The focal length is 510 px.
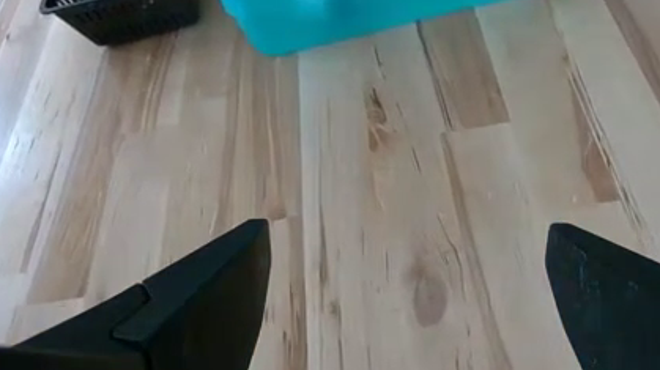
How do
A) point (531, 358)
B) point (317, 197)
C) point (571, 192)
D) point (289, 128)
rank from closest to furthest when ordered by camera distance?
point (531, 358)
point (571, 192)
point (317, 197)
point (289, 128)

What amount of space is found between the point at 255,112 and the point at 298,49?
6.0 cm

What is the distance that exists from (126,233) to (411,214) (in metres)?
0.176

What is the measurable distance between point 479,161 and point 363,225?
0.079 m

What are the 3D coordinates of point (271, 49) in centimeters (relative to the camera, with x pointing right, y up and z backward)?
(-4.2, 9.9, -37.0)

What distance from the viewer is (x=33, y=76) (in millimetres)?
424

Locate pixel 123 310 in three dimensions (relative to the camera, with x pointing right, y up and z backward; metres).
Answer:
(-0.027, -0.017, -0.070)

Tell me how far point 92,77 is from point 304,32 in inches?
7.00

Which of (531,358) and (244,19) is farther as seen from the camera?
(244,19)

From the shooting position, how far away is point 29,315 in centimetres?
31.0

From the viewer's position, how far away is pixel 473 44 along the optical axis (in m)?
0.345

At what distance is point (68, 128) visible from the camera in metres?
0.385

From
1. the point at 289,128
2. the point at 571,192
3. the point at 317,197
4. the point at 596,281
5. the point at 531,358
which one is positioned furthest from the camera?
the point at 289,128

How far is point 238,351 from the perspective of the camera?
0.089 m

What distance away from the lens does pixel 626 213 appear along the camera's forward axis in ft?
0.862

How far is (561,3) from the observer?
34.7 centimetres

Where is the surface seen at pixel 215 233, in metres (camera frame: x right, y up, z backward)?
(-0.068, -0.029, -0.312)

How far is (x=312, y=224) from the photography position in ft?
0.987

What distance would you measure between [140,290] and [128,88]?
353mm

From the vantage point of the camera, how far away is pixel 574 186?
0.276m

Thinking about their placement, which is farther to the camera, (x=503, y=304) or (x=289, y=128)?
(x=289, y=128)

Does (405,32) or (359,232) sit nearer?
(359,232)

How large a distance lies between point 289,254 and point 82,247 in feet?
0.441
